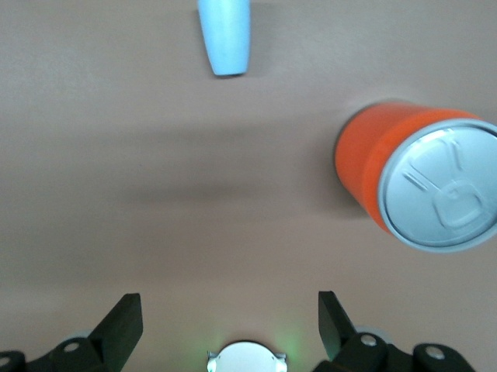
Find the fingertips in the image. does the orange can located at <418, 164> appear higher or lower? higher
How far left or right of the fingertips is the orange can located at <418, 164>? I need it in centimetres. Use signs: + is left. -20.6
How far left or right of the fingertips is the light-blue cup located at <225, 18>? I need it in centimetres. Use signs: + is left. 2.2
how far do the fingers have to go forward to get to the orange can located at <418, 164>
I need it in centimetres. 18.8
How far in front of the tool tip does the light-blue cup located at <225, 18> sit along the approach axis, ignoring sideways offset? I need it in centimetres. 29.0
